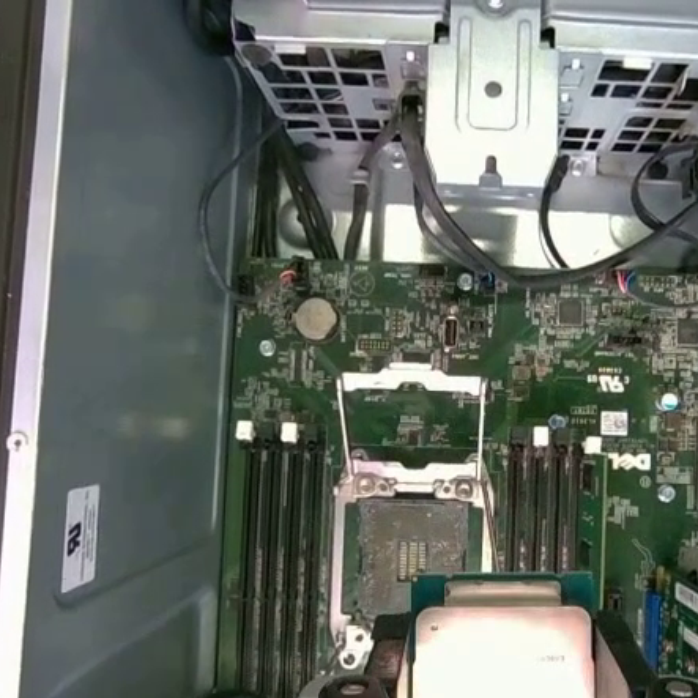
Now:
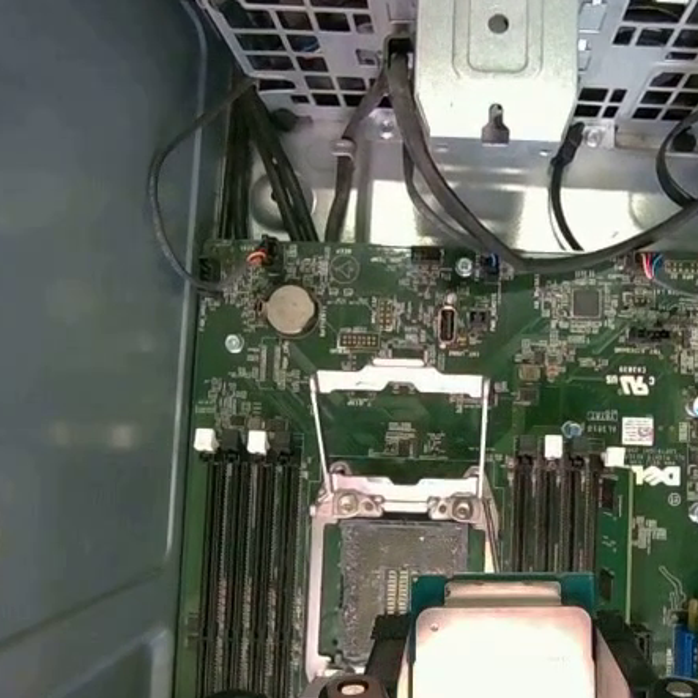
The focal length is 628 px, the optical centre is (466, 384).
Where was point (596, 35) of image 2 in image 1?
[576, 90]
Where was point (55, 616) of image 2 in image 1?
[136, 572]
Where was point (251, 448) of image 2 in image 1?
[283, 437]
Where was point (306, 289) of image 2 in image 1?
[329, 301]
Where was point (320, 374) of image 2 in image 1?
[345, 376]
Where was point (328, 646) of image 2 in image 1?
[349, 606]
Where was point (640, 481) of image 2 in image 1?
[616, 466]
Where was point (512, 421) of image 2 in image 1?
[507, 414]
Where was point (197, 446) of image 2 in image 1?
[238, 436]
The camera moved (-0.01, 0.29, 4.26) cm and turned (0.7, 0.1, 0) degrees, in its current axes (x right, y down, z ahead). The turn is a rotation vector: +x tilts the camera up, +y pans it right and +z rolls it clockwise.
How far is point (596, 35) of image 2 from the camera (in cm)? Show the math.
Same point in image 1: (576, 90)
Lens distortion: small
Corrected for the turn = (576, 90) rotated by (-0.7, -0.1, 0) degrees = (574, 99)
Shift in y = 99 - 35 = 64 px
Pixels from centre = 99 - 384 = -285 px
Depth = (focal length × move down - pixels from centre × move ahead) / shift = (628 × 0.29 - (-285) × 4.26) / 64 = (182.12 - (-1214.1)) / 64 = 1396.22 / 64 = 21.8 cm
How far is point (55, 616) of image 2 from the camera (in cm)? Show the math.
Same point in image 1: (136, 572)
Lens distortion: small
Corrected for the turn = (136, 572) rotated by (-0.7, -0.1, 0) degrees = (133, 581)
Shift in x = 133 - 55 = 78 px
Pixels from centre = 133 - 466 = -333 px
Depth = (focal length × move right - pixels from centre × move ahead) / shift = (628 × (-0.01) - (-333) × 4.26) / 78 = (-6.28 - (-1418.58)) / 78 = 1412.3 / 78 = 18.1 cm
